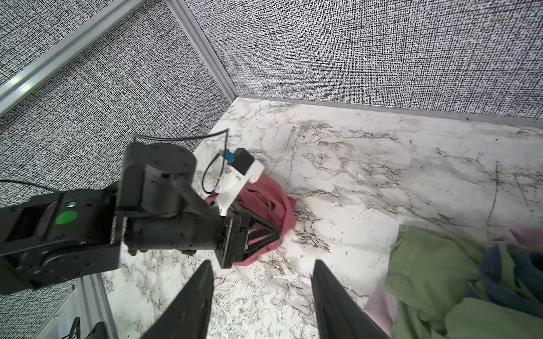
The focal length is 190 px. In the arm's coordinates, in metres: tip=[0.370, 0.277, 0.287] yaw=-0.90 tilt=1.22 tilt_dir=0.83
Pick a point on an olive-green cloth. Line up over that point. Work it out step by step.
Olive-green cloth: at (434, 259)
Where the gripper would land: (338, 316)
Error right in the picture ≈ 0.129 m
Error up in the picture ≈ 0.040 m
Picture right, in the arm's axes = (cos(yaw), sin(yaw)) = (cos(-0.90), sin(-0.90)) = (0.622, -0.783)
Picture up, in the arm's axes = (-sin(yaw), cos(yaw)) = (0.783, 0.622)
Move = error right × picture right + error up × picture up = 0.129 × (0.622, -0.783) + 0.040 × (0.783, 0.622) = (0.112, -0.076) m
New position = tip + move = (0.370, 0.277) + (0.112, -0.076) = (0.482, 0.201) m
Distance to move = √(0.112² + (-0.076)²) = 0.135 m
Lined up to begin with (within 0.02 m)? 0.135 ≥ 0.02, so no
